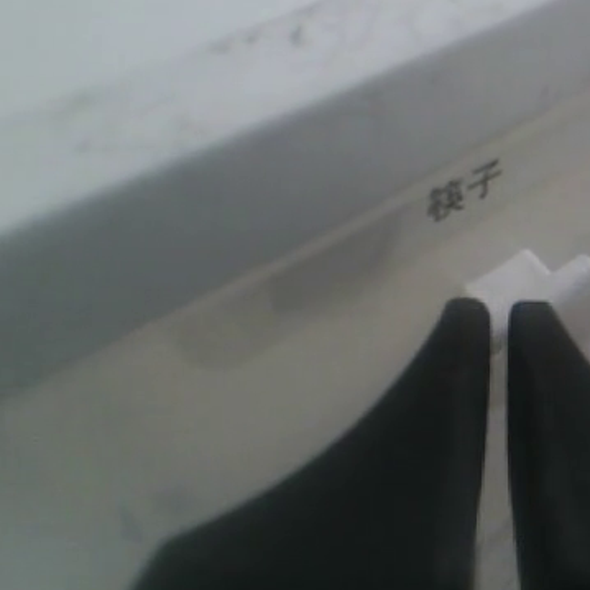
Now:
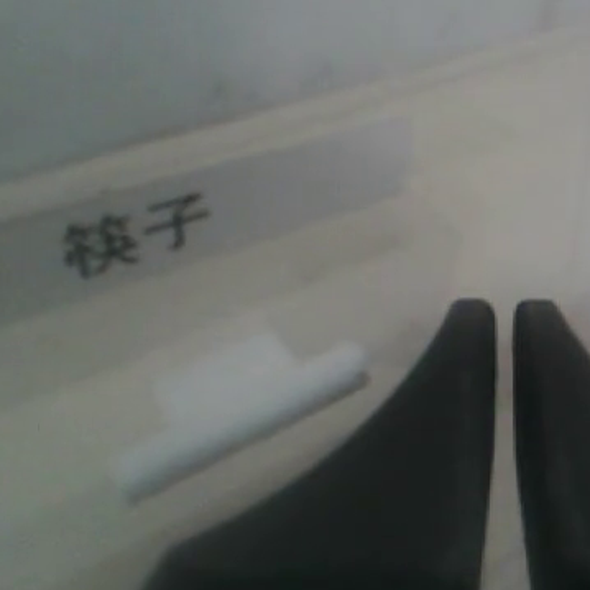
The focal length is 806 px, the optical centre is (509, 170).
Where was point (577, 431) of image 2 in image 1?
on the gripper
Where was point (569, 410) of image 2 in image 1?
on the gripper
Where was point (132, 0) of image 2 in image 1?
[494, 54]
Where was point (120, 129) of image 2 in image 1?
[481, 132]
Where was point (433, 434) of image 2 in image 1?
on the gripper
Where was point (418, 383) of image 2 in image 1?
on the gripper
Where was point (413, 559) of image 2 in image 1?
on the gripper
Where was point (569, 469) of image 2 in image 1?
on the gripper
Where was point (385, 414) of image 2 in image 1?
on the gripper
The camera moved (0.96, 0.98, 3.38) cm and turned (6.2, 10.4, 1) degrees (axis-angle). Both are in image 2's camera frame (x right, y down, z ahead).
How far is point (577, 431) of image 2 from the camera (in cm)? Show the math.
In image 1: it moves with the camera, so can't triangulate
Depth by eye ≈ 7.7 cm
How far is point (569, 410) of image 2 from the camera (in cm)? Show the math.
In image 1: it moves with the camera, so can't triangulate
Depth by eye ≈ 8.1 cm
